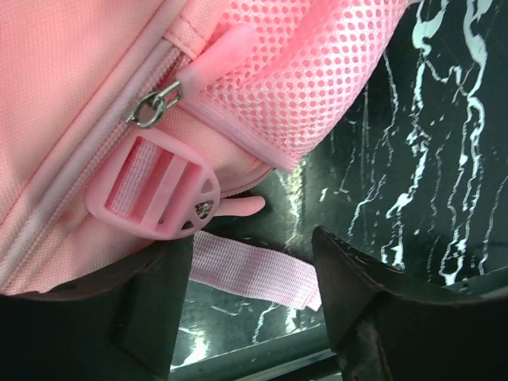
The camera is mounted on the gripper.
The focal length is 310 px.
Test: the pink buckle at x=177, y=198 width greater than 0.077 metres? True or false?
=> False
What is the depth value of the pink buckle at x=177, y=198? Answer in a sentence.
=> I'd estimate 0.109 metres.
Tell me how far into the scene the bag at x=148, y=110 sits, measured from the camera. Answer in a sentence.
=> It's about 0.099 metres away.
